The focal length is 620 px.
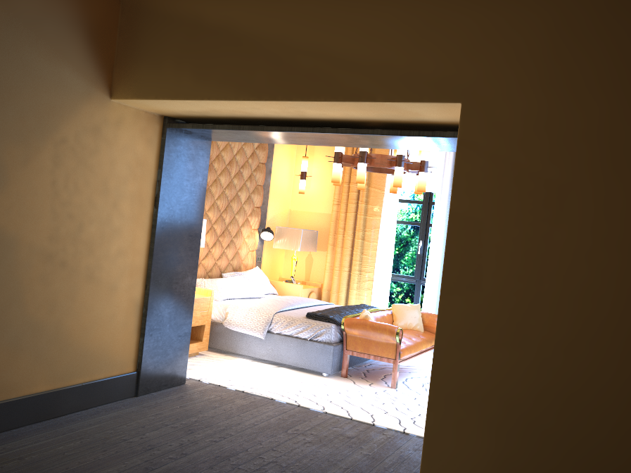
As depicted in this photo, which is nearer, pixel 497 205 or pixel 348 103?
pixel 497 205

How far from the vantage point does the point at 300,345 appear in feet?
20.6

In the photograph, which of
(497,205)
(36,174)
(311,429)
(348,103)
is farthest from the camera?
(311,429)

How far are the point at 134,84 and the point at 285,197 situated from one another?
16.0 feet

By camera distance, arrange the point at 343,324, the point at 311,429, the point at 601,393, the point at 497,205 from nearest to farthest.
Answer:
the point at 601,393
the point at 497,205
the point at 311,429
the point at 343,324

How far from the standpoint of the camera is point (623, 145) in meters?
2.91

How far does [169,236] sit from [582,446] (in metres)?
3.36

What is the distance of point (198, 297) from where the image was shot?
6.38 metres

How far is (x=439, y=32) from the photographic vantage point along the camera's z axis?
3.34m

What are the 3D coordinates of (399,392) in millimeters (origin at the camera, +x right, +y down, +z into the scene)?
(790, 1470, 5869)

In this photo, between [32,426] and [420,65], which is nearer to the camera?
[420,65]

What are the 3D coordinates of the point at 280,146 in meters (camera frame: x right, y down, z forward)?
(-0.49, -1.27, 8.81)

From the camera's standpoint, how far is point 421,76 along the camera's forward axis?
337cm

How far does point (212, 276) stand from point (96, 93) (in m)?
3.59

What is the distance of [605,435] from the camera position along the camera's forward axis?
290cm

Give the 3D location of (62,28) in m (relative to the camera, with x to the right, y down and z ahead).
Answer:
(-1.60, -1.32, 3.98)

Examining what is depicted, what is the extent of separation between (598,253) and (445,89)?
45.0 inches

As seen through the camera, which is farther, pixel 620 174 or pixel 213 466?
pixel 213 466

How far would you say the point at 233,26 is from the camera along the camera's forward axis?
12.9ft

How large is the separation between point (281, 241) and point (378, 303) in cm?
156

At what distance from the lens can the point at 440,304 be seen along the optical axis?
328 centimetres

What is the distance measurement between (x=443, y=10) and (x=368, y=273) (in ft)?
17.7

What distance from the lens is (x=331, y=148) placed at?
29.4 ft
